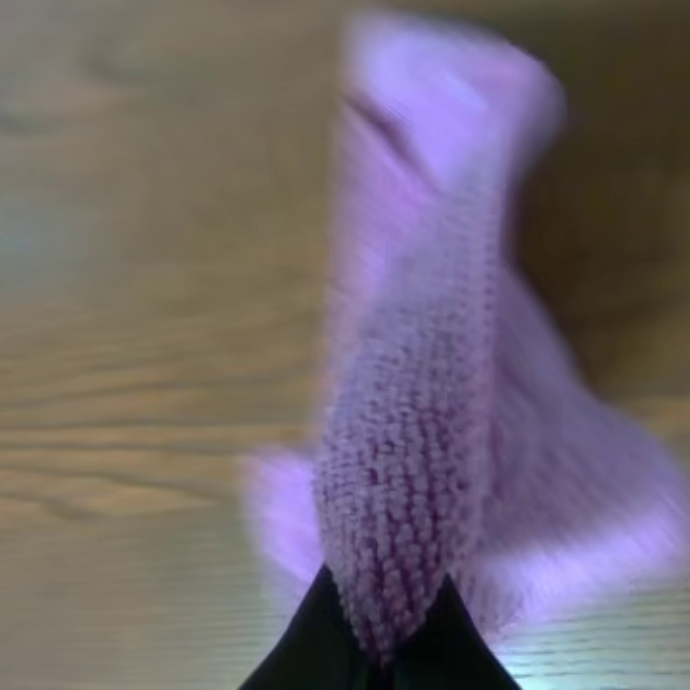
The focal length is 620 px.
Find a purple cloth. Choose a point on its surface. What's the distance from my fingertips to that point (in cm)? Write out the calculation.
Where the fingertips would meet: at (376, 570), depth ≈ 9.5 cm
Purple cloth: at (512, 524), depth ≈ 22.4 cm
Ahead = object depth − fingertip depth = 22.4 − 9.5 = 12.9 cm
Right of the fingertips ≈ 4.9 cm
Down from the fingertips ≈ 3.1 cm
Distance = √(ahead² + right² + down²) = √(12.9² + 4.9² + 3.1²) = 14.1 cm
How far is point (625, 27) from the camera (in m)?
0.239
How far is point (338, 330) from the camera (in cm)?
27.2
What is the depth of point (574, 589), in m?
0.225
